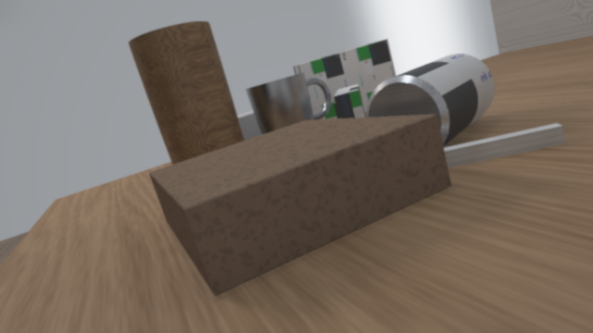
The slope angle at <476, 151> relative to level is 90°.
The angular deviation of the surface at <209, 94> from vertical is 1°.
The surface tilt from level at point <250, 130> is 90°.
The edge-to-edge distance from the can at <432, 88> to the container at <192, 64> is 22.6 cm.
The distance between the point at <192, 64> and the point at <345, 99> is 19.4 cm.
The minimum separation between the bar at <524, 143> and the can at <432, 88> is 1.1 cm.
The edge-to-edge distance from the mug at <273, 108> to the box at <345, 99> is 0.9 cm.
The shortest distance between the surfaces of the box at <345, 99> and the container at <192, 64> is 12.7 cm.
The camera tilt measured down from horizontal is 12°.
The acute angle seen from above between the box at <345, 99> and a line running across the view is 82°.
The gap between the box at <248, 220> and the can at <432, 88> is 1.5 cm.
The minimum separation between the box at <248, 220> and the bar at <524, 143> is 2.2 cm.
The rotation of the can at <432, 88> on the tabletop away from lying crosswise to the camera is 50°.
